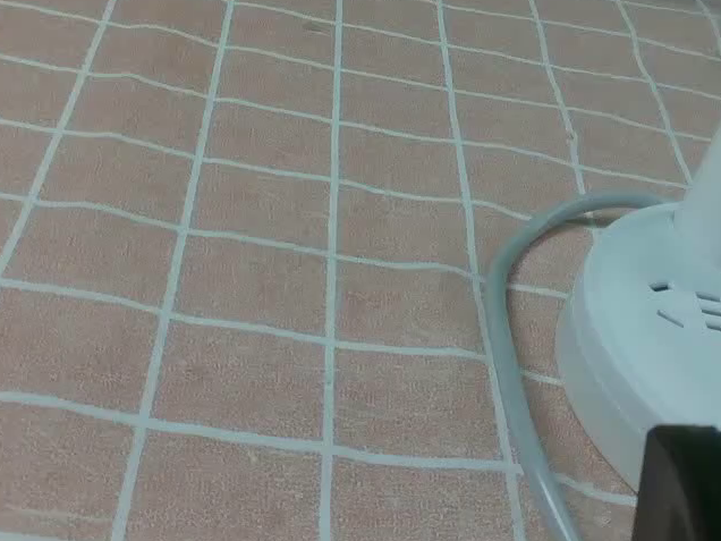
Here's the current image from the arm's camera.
Of pixel 616,24 and pixel 181,394, the camera is farther from pixel 616,24.
In camera coordinates, pixel 176,176 has a depth of 344 mm.
A string stretched from pixel 220,32 to pixel 476,149 would measure 119 mm.
Pixel 220,32 appears at a camera distance of 424 mm.
Straight-line distance, pixel 16,92 to pixel 176,176: 70 mm.
The scene depth at pixel 16,92 is 361 mm.
Between pixel 587,14 and pixel 476,149, the more distant from the lens is pixel 587,14.
